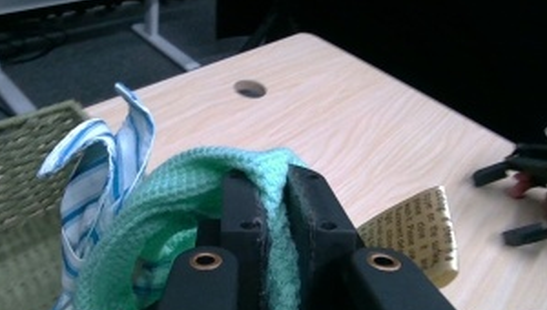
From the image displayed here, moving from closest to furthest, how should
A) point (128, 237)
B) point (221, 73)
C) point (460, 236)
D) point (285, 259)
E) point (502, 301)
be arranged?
point (285, 259) < point (128, 237) < point (502, 301) < point (460, 236) < point (221, 73)

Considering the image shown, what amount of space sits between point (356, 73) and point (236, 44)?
1511 mm

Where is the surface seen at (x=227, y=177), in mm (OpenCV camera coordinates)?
(-13, 6, 105)

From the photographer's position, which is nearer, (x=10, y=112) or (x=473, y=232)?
(x=473, y=232)

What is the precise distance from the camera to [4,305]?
0.950 ft

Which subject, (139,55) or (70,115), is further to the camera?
(139,55)

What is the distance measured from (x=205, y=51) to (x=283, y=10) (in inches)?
18.69

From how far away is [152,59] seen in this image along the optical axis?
72.67 inches

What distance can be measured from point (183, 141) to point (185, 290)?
43.9cm

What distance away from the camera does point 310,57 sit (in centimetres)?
71.9

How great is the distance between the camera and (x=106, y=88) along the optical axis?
5.300 feet

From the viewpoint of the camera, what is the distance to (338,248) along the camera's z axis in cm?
7.8

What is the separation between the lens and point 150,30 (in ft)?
6.361

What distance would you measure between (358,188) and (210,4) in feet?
7.320

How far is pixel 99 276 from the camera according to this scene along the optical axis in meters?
0.129

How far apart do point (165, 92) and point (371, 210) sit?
1.049ft

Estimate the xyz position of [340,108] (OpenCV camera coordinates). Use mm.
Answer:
(99, -70, 616)

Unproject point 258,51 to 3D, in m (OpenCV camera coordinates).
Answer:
(-0.029, -0.179, 0.699)

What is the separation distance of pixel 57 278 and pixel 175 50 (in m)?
1.737

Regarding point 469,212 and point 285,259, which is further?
point 469,212

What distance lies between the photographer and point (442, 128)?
633mm

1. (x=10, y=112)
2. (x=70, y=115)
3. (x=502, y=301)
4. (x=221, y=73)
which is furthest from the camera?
(x=10, y=112)

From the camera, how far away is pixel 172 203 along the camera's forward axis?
0.394 ft
